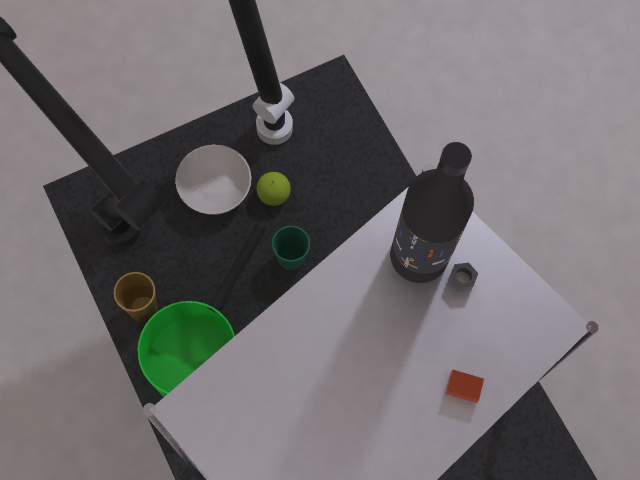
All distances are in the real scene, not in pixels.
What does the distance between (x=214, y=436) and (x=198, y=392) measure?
57 millimetres

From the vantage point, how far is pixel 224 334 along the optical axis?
5.713 feet

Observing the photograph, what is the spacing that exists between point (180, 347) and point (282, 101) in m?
0.493

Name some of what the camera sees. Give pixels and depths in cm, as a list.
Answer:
- cup [136, 296]: 175.2 cm
- bowl [213, 179]: 184.8 cm

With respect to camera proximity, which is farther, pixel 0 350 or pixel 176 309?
pixel 0 350

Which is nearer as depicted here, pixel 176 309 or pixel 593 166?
pixel 176 309

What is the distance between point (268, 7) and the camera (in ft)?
9.425

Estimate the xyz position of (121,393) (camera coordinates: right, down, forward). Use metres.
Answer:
(-0.515, 0.398, 2.456)

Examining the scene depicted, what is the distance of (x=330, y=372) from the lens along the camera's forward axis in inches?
46.08

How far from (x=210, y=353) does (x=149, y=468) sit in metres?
0.794

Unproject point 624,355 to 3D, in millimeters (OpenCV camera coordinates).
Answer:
(812, 308, 2526)

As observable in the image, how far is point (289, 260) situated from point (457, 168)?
2.645 ft

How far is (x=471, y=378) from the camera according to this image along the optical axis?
1155mm

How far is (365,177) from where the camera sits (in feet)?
6.111

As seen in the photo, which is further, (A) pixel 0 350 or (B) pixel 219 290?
(A) pixel 0 350

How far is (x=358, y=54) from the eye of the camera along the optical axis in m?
2.824

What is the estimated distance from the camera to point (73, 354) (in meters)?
2.488

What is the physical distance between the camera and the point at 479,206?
2.664 meters
